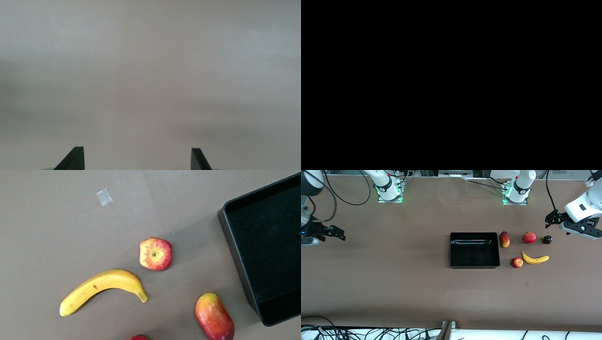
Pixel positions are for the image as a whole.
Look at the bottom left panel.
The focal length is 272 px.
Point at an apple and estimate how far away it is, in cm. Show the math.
Position in the image: (156, 253)
Opposite edges: (155, 237), (155, 270)
Apparent size = 270 − 237 = 33 px
Physical size ≈ 6.1 cm
Depth = focal length × physical size / apparent size = 272 × 6.1 / 33 = 50.3 cm
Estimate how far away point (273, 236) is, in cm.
56.8
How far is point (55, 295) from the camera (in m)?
0.592
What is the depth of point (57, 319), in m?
0.601
